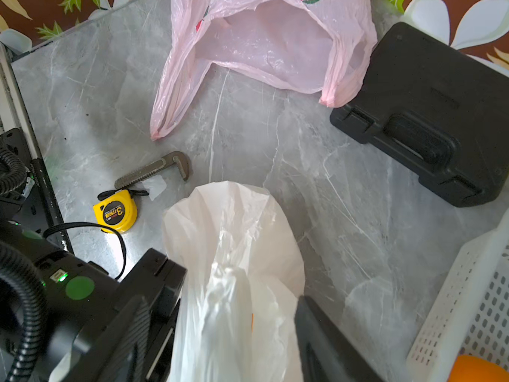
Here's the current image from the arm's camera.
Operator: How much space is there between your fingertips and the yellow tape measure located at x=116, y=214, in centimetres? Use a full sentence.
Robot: The Euclidean distance from the gripper fingertips to the yellow tape measure located at x=116, y=214 is 33.1 centimetres.
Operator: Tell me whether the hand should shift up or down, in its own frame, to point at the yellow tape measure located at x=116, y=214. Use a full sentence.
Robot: To aim directly at the yellow tape measure located at x=116, y=214, the end effector must shift, in its own frame, down.
